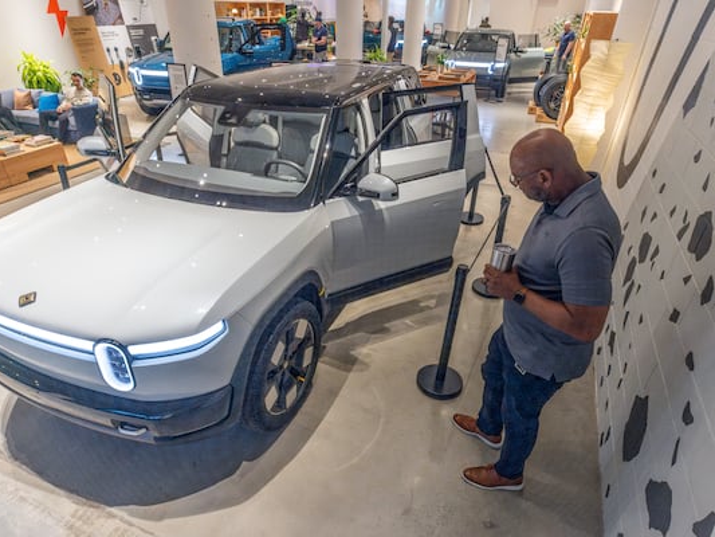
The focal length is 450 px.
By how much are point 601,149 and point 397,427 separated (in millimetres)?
4057

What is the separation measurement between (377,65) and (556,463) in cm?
295

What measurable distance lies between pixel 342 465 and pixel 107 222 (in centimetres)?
161

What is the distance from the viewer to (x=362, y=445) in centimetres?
227

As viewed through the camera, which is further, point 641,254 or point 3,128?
point 3,128

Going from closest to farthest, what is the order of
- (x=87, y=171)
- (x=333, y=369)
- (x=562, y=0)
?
(x=333, y=369), (x=87, y=171), (x=562, y=0)

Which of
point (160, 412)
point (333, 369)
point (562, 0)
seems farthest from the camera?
point (562, 0)

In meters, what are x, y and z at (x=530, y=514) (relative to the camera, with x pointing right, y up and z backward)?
(0.75, -1.07, -1.98)

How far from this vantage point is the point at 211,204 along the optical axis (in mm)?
2245

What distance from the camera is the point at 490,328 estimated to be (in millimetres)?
3189

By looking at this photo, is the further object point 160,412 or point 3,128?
point 3,128

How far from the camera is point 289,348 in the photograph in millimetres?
2181

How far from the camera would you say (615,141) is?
4.32m

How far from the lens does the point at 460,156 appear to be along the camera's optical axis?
2.89 meters

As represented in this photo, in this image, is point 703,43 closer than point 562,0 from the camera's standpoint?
Yes

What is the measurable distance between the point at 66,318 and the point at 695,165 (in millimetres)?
2691

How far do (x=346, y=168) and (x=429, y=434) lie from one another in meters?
1.51

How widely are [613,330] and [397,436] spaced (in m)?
1.37

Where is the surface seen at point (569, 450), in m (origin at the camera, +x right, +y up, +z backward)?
(1.06, -0.91, -2.28)

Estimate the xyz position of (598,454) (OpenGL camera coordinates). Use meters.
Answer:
(1.19, -0.92, -2.26)

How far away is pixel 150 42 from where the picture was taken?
1168 cm

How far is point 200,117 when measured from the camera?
2.77 metres

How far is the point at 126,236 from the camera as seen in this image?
1971mm
